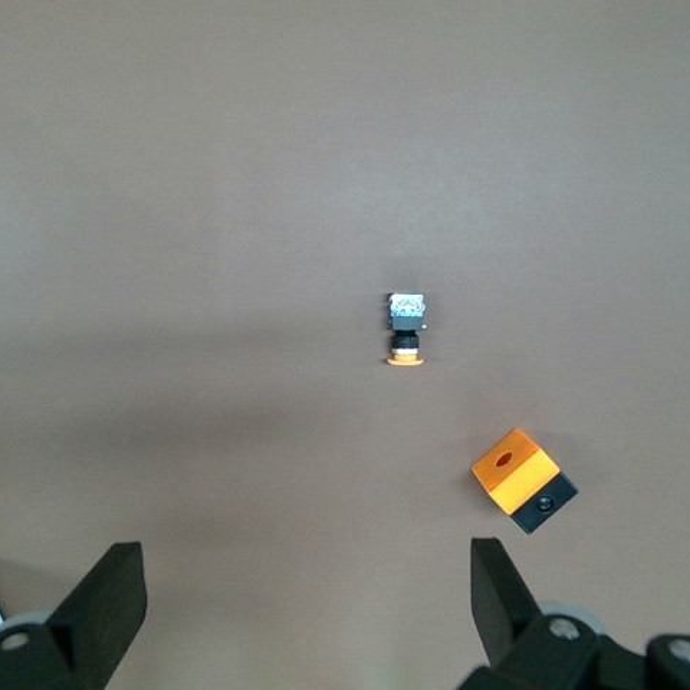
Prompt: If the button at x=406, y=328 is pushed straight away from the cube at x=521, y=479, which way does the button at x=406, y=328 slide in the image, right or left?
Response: left

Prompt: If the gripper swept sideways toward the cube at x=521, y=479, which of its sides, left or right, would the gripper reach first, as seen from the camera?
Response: left

